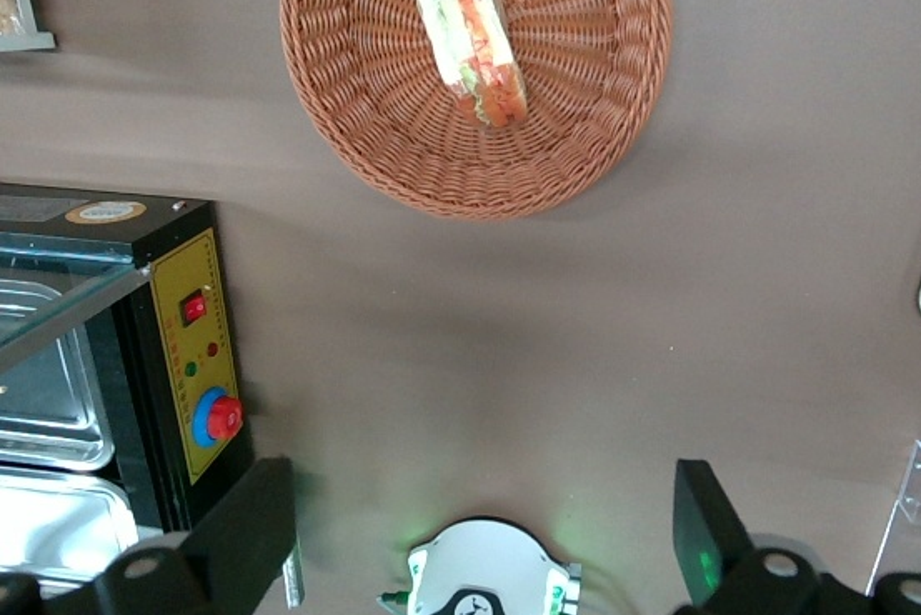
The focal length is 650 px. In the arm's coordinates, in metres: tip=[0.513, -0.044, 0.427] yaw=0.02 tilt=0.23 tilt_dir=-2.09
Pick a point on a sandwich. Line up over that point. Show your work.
Sandwich: pixel (467, 19)
Spot straight below the gripper: (576, 156)
Gap right in the picture ≈ -0.070 m
Gap up in the picture ≈ 0.105 m
Picture right, in the arm's axes = (cos(yaw), sin(yaw)) = (cos(0.02), sin(0.02)) = (1.000, 0.020)
Picture up, in the arm's axes = (-sin(yaw), cos(yaw)) = (-0.020, 1.000)
Move = gap right × picture right + gap up × picture up = -0.070 × (1.000, 0.020) + 0.105 × (-0.020, 1.000) = (-0.072, 0.104) m
Goal = tip + move = (0.513, -0.044) + (-0.072, 0.104) = (0.441, 0.060) m
Length of the move = √((-0.072)² + 0.104²) = 0.126 m
Lined up to begin with (within 0.02 m)? 0.126 ≥ 0.02, so no
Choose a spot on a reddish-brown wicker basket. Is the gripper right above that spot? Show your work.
Reddish-brown wicker basket: pixel (333, 87)
Spot straight below the gripper: (576, 156)
Gap right in the picture ≈ -0.197 m
Gap up in the picture ≈ 0.055 m
Picture right, in the arm's axes = (cos(yaw), sin(yaw)) = (cos(0.02), sin(0.02)) = (1.000, 0.020)
Picture up, in the arm's axes = (-sin(yaw), cos(yaw)) = (-0.020, 1.000)
Move = gap right × picture right + gap up × picture up = -0.197 × (1.000, 0.020) + 0.055 × (-0.020, 1.000) = (-0.198, 0.051) m
Goal = tip + move = (0.513, -0.044) + (-0.198, 0.051) = (0.315, 0.007) m
Length of the move = √((-0.198)² + 0.051²) = 0.204 m
Lined up (within 0.02 m)? 0.204 ≥ 0.02, so no
